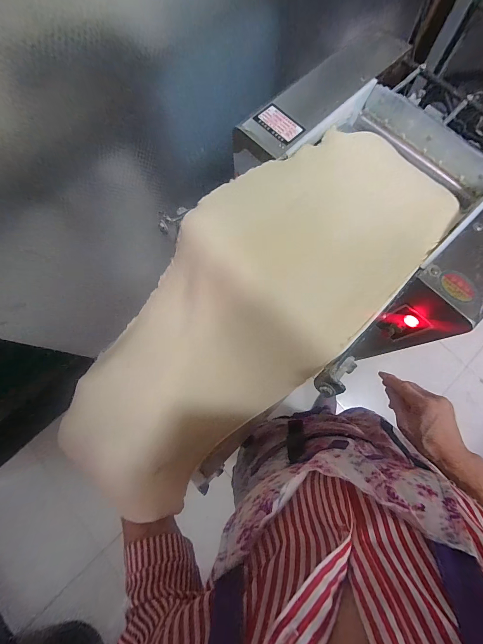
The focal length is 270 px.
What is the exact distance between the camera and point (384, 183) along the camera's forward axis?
20.74 inches

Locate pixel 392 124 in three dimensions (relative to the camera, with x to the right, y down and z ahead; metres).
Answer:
(0.350, -0.459, 0.621)

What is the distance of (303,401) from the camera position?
136.8 centimetres

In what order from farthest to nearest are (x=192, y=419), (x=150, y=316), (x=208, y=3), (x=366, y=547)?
(x=208, y=3), (x=150, y=316), (x=192, y=419), (x=366, y=547)

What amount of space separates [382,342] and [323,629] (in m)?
0.693

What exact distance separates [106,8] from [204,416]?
863mm

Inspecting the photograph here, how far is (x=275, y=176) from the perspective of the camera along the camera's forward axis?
50.3 cm

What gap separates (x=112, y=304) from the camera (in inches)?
36.49

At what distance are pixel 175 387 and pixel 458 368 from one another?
5.255ft

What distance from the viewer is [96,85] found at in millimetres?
631

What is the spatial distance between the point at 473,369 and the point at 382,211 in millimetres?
1386

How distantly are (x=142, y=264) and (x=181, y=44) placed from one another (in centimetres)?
60.5

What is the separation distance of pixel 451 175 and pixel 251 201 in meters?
0.472

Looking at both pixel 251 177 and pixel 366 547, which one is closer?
pixel 366 547

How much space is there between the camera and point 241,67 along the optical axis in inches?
31.98

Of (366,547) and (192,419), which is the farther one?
(192,419)

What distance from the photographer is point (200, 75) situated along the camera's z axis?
0.755 m

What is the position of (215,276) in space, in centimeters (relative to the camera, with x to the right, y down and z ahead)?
(-4.5, -7.8, 46.7)

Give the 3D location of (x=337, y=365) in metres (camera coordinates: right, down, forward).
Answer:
(0.133, 0.061, 0.378)

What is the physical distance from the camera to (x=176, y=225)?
45.8cm

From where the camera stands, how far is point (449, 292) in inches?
18.25

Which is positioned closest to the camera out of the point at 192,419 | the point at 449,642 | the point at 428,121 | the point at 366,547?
the point at 449,642

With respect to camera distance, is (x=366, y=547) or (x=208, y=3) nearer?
(x=366, y=547)
